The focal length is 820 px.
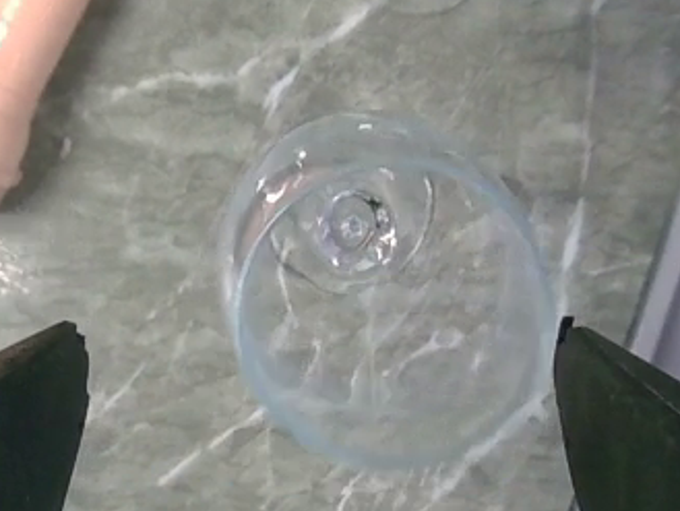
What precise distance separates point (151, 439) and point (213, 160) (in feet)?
0.42

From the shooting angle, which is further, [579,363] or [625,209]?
[625,209]

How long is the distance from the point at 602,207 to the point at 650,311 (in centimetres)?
5.5

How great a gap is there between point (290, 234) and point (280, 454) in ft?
0.33

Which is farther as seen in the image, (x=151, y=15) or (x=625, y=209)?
(x=625, y=209)

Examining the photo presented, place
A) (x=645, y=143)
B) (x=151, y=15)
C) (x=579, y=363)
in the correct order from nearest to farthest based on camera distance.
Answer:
(x=579, y=363)
(x=151, y=15)
(x=645, y=143)

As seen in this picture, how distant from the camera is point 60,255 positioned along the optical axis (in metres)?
0.35

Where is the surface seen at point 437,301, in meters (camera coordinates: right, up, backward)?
(0.043, -0.020, -0.362)

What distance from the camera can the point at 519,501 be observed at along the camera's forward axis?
1.264 feet

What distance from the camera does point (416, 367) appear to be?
368mm

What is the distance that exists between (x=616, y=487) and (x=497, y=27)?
0.26m

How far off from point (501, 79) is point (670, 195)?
0.306 feet

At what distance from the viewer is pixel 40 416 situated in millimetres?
127

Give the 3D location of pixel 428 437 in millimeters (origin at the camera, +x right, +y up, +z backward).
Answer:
(41, -84, -376)

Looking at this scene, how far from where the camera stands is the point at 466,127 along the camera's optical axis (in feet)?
1.14

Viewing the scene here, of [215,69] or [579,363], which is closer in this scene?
[579,363]

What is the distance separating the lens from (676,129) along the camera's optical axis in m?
0.35

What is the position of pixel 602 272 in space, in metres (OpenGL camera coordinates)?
(0.118, -0.007, -0.364)

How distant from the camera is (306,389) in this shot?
36.8 centimetres

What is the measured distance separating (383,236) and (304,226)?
0.113 ft

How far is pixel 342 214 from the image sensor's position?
0.35 m

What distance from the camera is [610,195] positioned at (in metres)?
0.36

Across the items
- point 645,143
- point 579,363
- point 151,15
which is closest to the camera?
point 579,363
